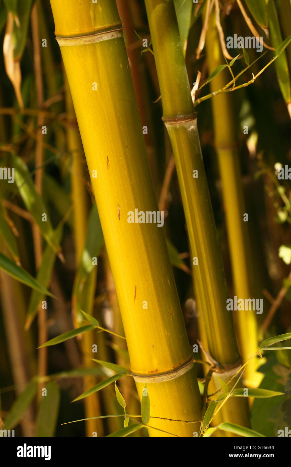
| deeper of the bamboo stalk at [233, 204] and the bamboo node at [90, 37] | The bamboo stalk. |
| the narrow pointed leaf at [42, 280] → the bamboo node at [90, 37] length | 29 centimetres. |
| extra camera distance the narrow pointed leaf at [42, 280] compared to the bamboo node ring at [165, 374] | 20 centimetres. |
